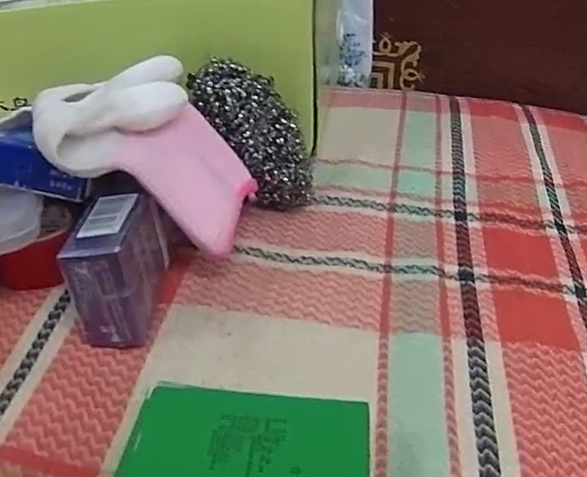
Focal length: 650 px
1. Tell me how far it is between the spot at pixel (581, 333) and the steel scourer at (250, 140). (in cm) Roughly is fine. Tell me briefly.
Roughly 16 cm in a straight line.
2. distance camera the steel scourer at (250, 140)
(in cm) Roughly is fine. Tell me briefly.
29 cm or so.
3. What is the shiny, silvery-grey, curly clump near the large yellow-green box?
It looks like a metal scouring pad used for scrubbing dishes.
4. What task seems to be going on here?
possibly sorting or picking up household items
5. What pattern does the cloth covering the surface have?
plaid with zigzag texture
